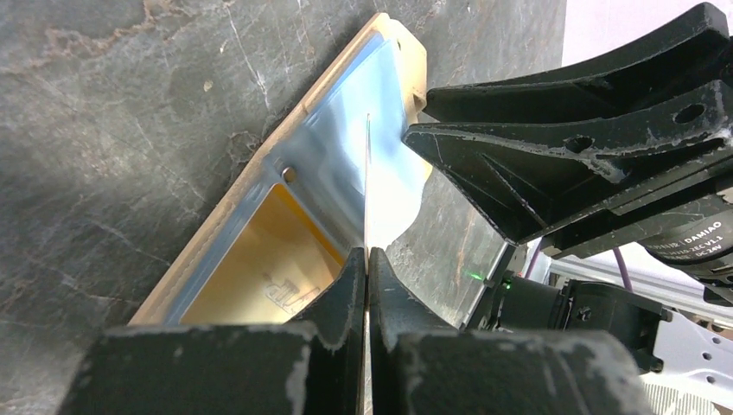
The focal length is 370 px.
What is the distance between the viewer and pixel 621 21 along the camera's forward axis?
448 mm

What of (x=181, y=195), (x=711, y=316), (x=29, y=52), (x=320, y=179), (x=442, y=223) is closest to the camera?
(x=29, y=52)

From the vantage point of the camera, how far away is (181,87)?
0.103 metres

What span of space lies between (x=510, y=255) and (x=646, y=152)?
328 millimetres

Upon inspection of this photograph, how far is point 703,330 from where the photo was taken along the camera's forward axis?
32.6 cm

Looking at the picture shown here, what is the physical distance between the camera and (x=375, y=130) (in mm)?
173

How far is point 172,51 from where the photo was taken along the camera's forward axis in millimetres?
99

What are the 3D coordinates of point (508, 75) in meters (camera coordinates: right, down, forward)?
(0.118, -0.116, 0.324)

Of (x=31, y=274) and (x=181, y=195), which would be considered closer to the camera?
(x=31, y=274)

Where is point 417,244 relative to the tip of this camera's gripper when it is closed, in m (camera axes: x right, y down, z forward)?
(0.031, 0.005, 0.097)

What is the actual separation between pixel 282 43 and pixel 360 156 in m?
0.058

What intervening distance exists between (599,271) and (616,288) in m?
0.309

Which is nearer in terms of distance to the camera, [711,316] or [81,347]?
[81,347]

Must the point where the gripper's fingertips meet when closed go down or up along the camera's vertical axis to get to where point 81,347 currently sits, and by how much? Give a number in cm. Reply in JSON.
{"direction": "down", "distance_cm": 1.8}

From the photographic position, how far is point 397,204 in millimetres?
192

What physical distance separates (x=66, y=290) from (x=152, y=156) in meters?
0.039

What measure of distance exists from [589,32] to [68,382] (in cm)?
58.3

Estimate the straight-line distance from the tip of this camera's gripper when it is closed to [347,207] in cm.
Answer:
2.9

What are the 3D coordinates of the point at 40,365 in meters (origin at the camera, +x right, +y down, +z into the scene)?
(-0.081, 0.038, 0.090)

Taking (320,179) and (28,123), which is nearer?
(28,123)

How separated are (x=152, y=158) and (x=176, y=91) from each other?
0.78 inches

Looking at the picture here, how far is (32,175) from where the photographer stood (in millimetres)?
82

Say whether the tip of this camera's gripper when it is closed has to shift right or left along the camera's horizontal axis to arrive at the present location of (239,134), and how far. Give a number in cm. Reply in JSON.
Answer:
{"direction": "left", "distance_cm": 4.1}

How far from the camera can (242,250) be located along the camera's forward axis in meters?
0.129

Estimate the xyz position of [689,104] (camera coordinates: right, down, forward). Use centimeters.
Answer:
(10.2, -3.4, 11.9)

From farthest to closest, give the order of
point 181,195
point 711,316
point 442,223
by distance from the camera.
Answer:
1. point 711,316
2. point 442,223
3. point 181,195

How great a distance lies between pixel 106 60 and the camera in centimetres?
8.8
